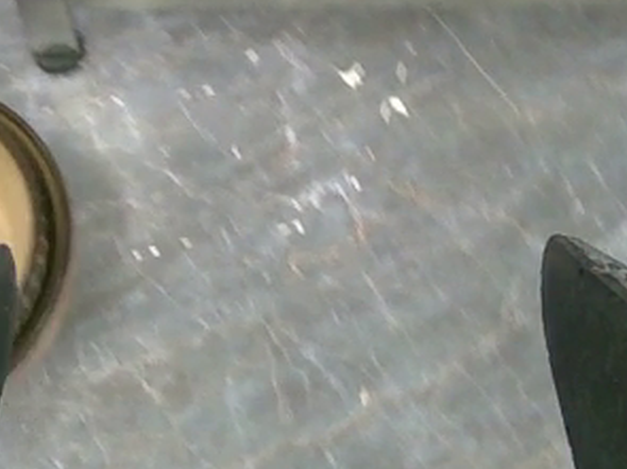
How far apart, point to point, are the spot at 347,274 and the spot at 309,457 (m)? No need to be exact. 0.07 metres
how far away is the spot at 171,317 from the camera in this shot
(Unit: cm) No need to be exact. 37 centimetres
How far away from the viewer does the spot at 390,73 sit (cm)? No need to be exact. 41 centimetres
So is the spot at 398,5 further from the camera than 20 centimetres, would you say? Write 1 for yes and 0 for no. 1
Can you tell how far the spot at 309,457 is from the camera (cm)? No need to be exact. 36 centimetres
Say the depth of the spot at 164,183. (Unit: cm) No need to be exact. 39 centimetres
